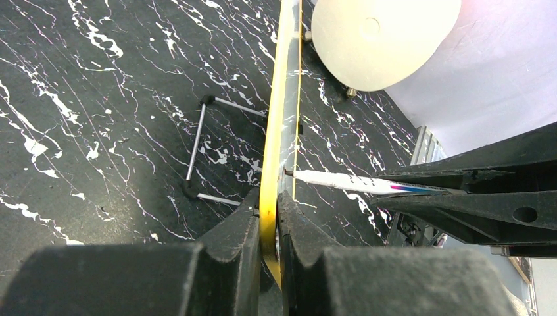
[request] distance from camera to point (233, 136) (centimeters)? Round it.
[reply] That's 41 cm.
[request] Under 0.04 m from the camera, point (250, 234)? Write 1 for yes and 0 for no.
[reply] 0
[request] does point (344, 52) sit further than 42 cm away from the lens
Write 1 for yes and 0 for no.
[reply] 1
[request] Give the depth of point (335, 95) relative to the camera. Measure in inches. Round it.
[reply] Its depth is about 24 in.
